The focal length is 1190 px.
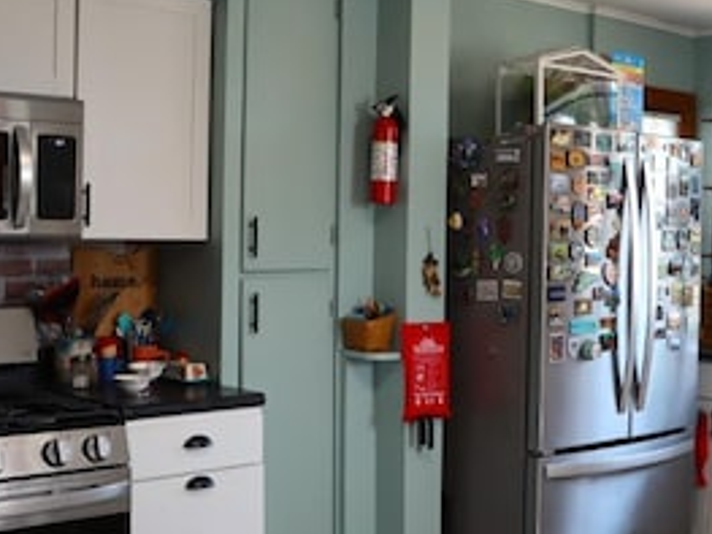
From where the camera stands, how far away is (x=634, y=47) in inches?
208

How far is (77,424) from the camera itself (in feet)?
10.2

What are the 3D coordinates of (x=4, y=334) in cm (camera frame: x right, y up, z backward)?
(-102, -20, -367)

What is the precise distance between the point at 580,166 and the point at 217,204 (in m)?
1.16

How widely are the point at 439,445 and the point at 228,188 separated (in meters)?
1.12

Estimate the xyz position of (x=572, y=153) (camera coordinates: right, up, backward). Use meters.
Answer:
(0.70, 0.37, -3.82)

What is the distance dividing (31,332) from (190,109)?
817mm

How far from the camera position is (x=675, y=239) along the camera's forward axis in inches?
164

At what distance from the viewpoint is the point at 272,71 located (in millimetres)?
3811

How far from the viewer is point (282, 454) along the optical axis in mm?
3864

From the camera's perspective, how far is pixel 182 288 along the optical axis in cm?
391

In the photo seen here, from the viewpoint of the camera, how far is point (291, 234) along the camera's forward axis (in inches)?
152

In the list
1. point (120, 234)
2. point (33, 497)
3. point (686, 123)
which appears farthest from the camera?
point (686, 123)

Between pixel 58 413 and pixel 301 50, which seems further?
pixel 301 50

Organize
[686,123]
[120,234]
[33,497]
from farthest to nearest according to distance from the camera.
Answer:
[686,123], [120,234], [33,497]

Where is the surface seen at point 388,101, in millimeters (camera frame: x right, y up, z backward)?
(111, 543, -3939)

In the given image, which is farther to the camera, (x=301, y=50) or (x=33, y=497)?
(x=301, y=50)

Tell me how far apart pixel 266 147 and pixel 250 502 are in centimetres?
109

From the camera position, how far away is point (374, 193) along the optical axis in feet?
12.8

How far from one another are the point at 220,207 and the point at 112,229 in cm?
33

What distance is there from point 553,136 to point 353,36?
0.75m

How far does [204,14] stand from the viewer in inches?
147

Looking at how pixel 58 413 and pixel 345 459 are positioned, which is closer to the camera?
pixel 58 413
